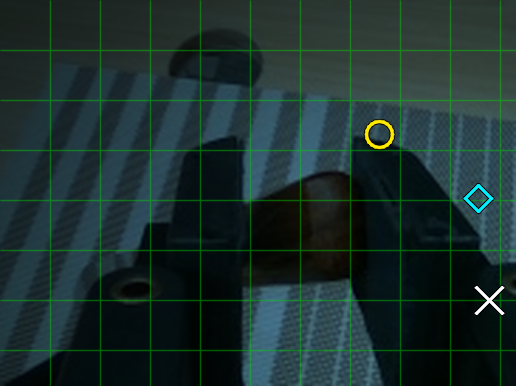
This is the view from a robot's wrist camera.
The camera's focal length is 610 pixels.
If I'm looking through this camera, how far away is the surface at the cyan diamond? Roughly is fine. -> About 27 cm
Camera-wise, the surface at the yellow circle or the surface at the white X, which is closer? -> The surface at the white X
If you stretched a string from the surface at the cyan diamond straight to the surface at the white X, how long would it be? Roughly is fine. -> About 22 cm
